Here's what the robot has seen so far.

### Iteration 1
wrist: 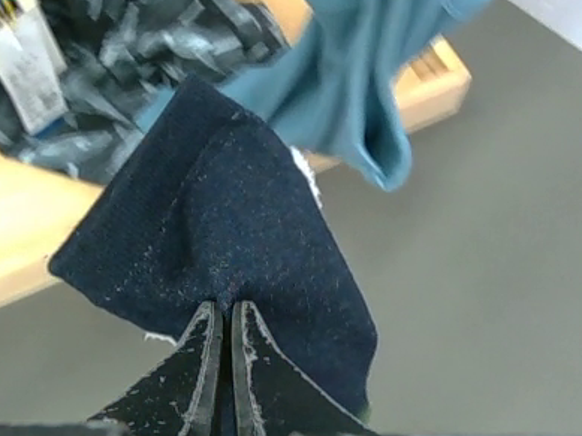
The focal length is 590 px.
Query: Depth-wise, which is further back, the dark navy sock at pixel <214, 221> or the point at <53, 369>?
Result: the point at <53, 369>

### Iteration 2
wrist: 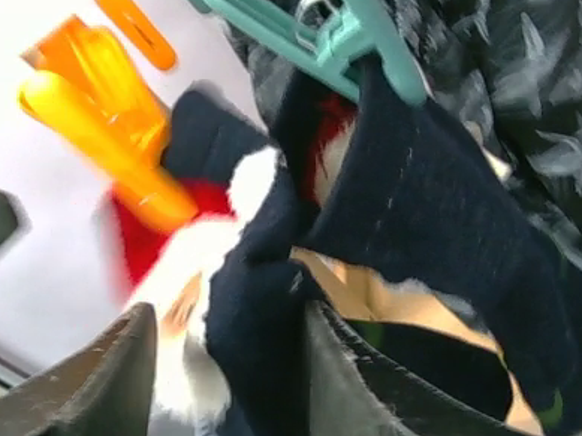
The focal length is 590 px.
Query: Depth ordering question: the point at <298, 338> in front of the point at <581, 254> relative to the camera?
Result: yes
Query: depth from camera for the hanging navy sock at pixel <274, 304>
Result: around 122 millimetres
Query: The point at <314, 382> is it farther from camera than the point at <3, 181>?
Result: no
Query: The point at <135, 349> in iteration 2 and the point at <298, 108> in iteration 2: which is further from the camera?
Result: the point at <298, 108> in iteration 2
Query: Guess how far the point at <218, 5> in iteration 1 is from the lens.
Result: around 546 millimetres
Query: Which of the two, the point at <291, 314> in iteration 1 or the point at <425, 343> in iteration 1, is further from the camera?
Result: the point at <425, 343> in iteration 1
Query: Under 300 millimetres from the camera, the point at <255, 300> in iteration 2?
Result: yes
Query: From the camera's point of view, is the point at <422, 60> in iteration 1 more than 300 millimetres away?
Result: yes
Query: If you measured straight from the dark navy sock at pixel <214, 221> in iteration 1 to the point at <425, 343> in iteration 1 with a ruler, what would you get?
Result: around 373 millimetres
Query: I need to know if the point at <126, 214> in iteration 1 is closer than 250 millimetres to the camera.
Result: yes
